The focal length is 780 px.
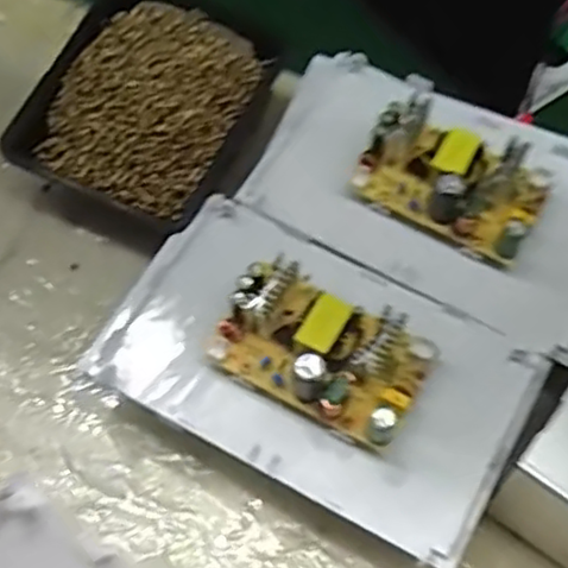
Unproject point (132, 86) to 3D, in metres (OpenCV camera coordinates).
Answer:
(-0.082, -0.107, 0.447)

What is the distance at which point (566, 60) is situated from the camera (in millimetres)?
559

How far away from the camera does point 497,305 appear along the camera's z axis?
1.313ft

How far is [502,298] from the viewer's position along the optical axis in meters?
0.40

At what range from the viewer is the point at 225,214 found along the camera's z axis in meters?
0.43

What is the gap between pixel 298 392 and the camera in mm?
358

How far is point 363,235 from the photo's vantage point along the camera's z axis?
1.367 ft

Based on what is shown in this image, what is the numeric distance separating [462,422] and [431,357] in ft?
0.11

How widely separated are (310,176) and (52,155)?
0.494ft

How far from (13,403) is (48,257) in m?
0.09

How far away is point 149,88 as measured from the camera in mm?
446

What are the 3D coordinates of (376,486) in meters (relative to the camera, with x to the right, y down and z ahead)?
(0.043, 0.095, 0.355)

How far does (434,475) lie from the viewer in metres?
0.35

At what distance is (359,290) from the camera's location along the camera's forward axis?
0.40 m

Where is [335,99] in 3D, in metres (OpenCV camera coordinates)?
(0.031, -0.104, 0.459)

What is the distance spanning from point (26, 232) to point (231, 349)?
173 mm

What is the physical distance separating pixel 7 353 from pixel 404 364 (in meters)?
0.22
